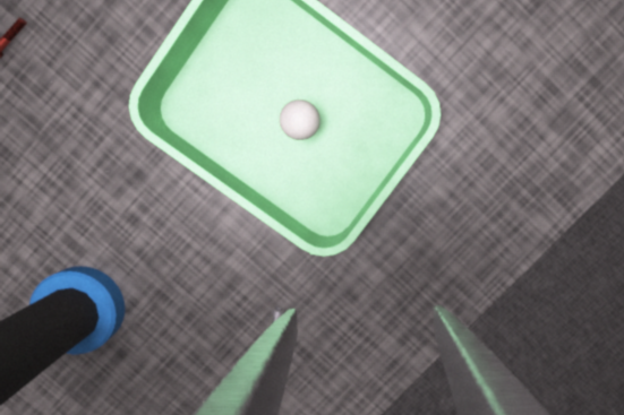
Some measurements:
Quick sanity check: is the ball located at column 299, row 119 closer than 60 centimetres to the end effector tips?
Yep
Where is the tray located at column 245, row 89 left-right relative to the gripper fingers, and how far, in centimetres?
Left 11.9 centimetres
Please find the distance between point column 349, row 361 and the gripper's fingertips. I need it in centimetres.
31.6 centimetres
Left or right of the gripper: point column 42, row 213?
Left
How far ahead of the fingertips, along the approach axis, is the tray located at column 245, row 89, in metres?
0.260 metres
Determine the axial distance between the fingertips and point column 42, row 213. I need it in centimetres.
26.3 centimetres
